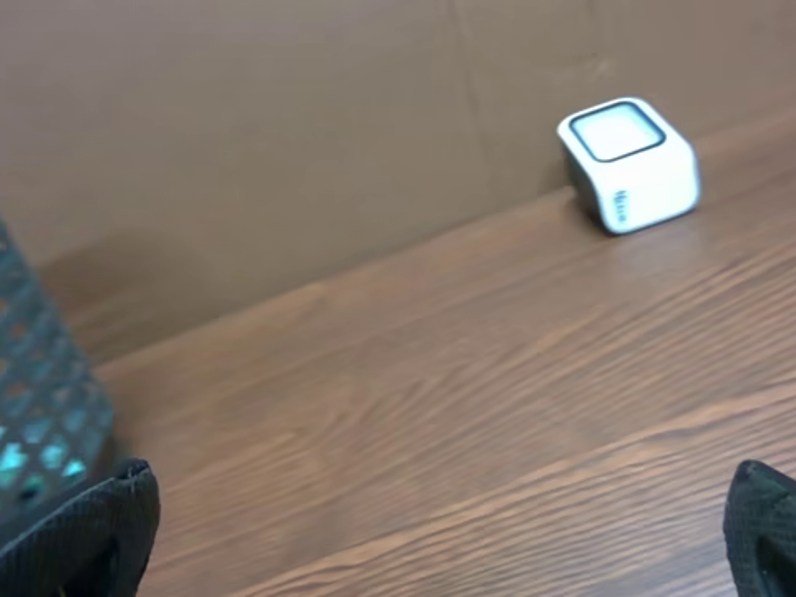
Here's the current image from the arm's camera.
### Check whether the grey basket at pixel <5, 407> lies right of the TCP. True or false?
false

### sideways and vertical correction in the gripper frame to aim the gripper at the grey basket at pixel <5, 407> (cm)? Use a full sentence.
To center the grey basket at pixel <5, 407> on the tool axis, the gripper moves 24.1 cm left and 11.5 cm down.

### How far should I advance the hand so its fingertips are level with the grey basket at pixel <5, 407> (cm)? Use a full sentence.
Depth-wise, along the approach, the grey basket at pixel <5, 407> lies in front of the fingers by 17.2 cm.

